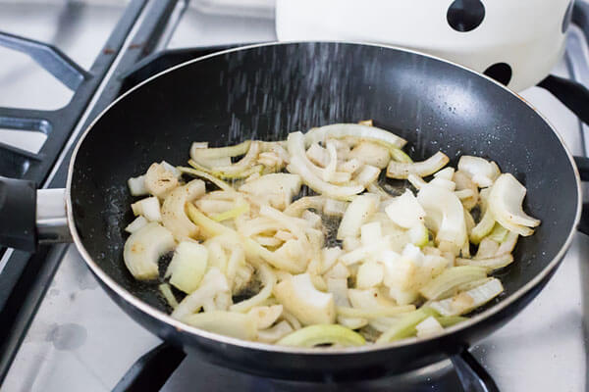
Before I go further, how long is the pan rim?
[A] 49 centimeters [B] 25 centimeters
B
